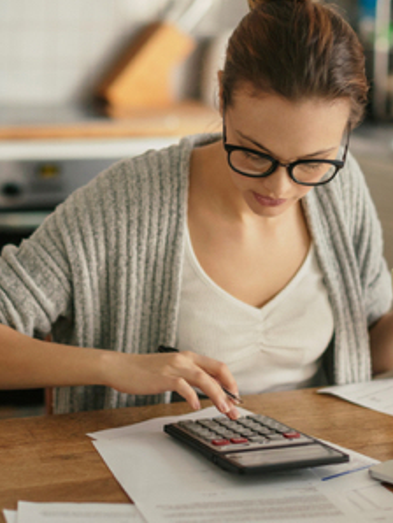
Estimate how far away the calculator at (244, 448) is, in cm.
98.9
